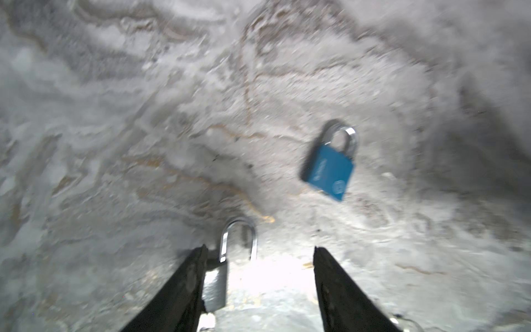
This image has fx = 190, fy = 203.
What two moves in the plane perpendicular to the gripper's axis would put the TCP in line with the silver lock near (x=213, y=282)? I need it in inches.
1.2 to the left, then 1.7 down

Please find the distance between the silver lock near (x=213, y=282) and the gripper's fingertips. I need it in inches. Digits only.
2.2

